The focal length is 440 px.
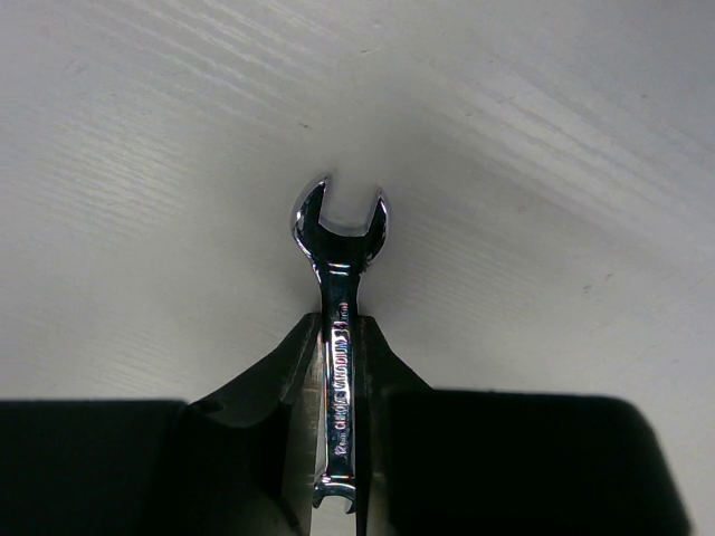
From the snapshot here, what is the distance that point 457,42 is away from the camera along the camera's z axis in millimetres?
111

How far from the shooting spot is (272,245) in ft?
0.444

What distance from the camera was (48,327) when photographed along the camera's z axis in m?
0.147

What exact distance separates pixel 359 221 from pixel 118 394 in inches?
4.43

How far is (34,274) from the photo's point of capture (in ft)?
0.452

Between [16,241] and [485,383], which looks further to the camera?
[485,383]

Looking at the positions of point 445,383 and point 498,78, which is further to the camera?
point 445,383

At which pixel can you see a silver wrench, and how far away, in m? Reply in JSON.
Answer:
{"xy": [337, 239], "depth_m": 0.133}

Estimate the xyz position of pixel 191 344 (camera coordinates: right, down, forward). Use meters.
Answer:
(-0.056, 0.024, 0.152)

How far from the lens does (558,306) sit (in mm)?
150

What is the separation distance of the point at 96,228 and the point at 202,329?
0.046 meters

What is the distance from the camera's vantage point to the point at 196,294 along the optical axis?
0.143m

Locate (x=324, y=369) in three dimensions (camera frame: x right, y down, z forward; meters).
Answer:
(-0.010, 0.032, 0.148)

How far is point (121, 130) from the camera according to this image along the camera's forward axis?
11.8cm

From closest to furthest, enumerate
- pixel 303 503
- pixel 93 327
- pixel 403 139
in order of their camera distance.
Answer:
pixel 303 503 < pixel 403 139 < pixel 93 327

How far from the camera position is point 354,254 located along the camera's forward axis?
0.135 metres

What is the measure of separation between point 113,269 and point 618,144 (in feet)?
0.517
